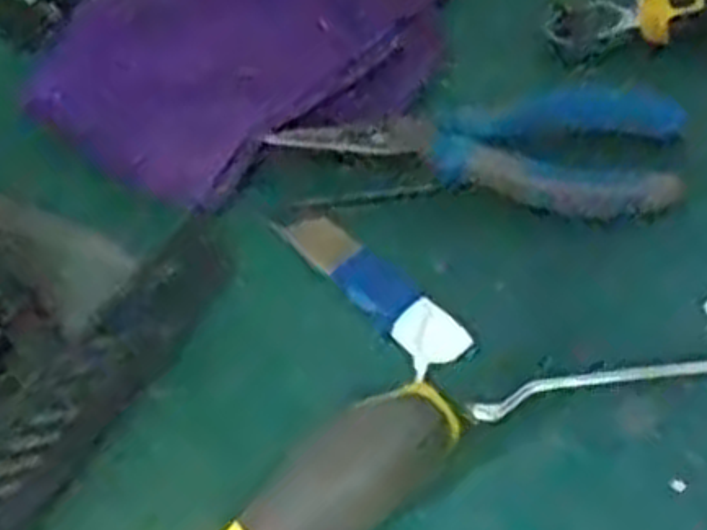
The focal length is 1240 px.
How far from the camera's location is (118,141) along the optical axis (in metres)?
0.521

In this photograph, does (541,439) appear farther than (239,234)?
No

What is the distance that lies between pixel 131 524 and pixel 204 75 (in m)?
0.200

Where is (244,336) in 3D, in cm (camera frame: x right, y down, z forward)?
(-3.9, 2.6, 45.6)

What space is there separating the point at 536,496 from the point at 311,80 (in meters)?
0.213

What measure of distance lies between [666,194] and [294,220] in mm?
145

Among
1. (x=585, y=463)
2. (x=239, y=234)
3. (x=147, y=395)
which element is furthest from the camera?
(x=239, y=234)

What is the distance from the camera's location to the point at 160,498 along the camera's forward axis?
42.1cm

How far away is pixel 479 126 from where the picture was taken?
47.6cm

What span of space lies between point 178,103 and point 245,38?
0.040 metres

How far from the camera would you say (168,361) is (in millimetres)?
453

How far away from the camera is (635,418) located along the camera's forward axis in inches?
15.62

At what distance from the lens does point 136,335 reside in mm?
459

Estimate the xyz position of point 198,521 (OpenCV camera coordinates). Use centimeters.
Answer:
(-5.0, 8.4, 41.5)

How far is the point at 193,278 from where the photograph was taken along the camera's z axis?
0.475 metres

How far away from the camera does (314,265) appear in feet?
1.565

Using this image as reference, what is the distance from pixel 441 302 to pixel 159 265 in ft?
0.356

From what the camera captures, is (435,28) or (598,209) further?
(435,28)

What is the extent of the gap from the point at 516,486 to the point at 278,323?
114 millimetres

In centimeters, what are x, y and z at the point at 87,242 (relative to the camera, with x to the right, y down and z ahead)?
(-10.1, -0.9, 49.2)

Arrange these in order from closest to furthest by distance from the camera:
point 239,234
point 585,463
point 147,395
point 585,463, point 147,395, point 239,234

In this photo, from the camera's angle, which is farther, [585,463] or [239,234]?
[239,234]

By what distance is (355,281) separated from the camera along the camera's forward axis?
0.467 meters
